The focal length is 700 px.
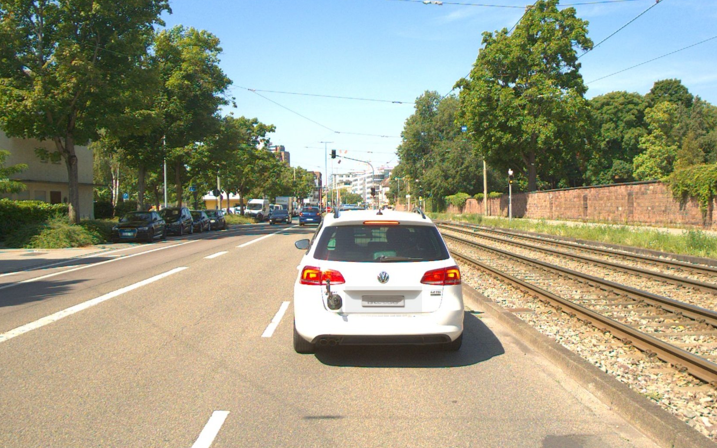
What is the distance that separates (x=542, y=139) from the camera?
52.1m

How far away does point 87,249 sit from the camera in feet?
94.8

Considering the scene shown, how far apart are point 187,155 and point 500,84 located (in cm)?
2730

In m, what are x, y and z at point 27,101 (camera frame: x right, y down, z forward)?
(-14.42, -5.11, 31.03)

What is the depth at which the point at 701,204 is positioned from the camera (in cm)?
2790

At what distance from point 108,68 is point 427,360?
109ft

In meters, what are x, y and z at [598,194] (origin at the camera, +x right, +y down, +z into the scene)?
(13.91, -1.61, 39.99)

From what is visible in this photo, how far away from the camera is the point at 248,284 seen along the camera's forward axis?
44.8ft

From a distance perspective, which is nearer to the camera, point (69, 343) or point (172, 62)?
point (69, 343)

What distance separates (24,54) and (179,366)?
98.5 ft

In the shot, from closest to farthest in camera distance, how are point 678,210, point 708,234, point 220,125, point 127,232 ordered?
point 708,234 < point 678,210 < point 127,232 < point 220,125

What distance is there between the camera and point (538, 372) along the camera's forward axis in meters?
6.45

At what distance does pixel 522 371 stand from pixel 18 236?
93.2ft

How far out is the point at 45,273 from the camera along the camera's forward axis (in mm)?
18405

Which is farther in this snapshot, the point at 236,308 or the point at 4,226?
the point at 4,226

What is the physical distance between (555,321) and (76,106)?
29.4 meters

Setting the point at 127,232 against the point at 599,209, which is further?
the point at 599,209

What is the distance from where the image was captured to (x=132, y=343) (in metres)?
7.92

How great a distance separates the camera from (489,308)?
32.9ft

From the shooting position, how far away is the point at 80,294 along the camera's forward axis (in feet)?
41.1

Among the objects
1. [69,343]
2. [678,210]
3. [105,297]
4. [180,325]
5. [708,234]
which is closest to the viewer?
[69,343]

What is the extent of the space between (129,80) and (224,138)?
21.2 m

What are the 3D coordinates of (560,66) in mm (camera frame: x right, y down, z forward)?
(17214, -12801, 58889)
